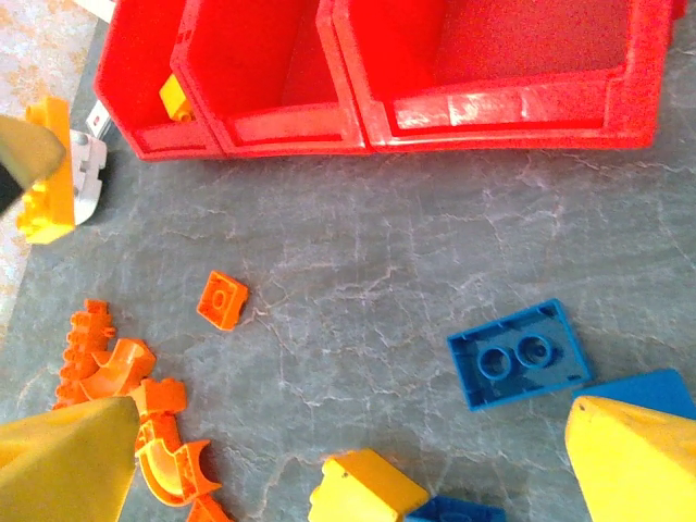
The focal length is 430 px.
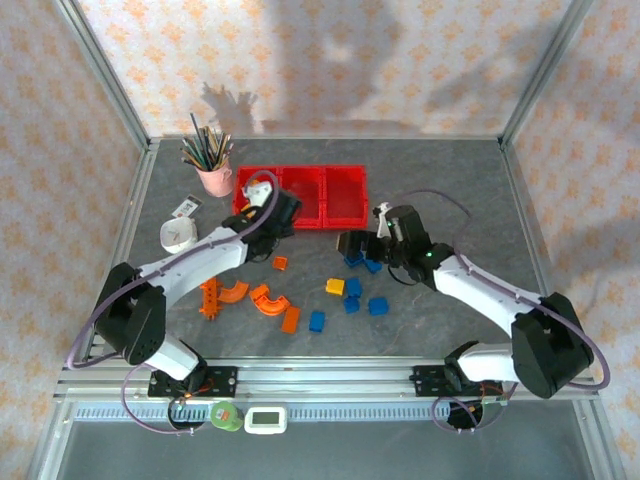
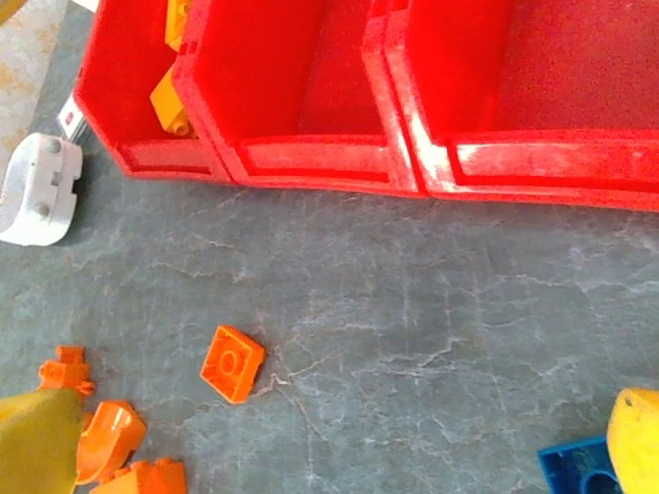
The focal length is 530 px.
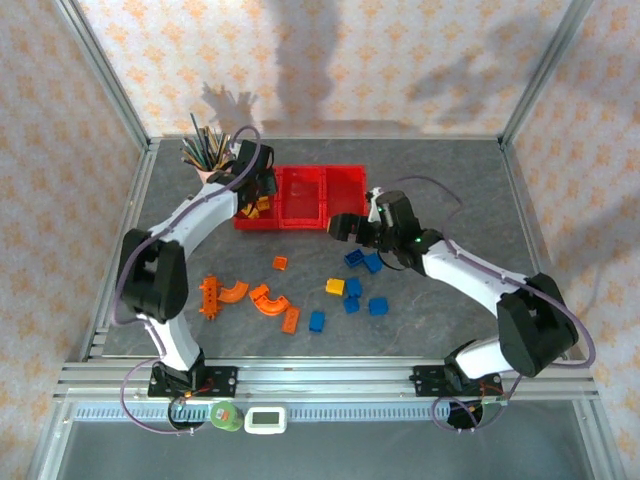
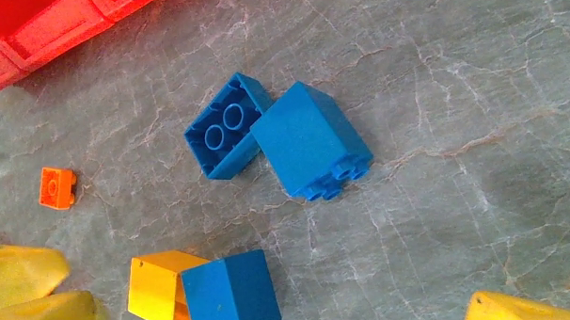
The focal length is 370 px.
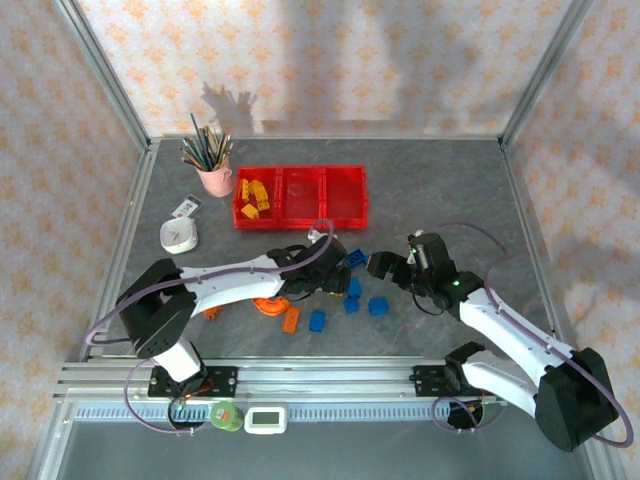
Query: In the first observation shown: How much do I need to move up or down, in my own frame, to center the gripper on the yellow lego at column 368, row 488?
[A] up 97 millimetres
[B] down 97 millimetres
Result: [B]
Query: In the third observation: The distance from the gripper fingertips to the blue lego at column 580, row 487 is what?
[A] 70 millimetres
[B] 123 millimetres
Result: [B]
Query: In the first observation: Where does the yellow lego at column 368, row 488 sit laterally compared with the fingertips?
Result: right 6 millimetres
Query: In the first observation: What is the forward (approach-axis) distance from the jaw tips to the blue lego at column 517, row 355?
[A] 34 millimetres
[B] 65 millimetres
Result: [B]
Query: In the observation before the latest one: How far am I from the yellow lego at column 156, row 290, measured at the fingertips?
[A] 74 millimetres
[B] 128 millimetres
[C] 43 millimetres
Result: [B]
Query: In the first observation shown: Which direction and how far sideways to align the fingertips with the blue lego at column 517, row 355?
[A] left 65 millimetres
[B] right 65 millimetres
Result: [B]
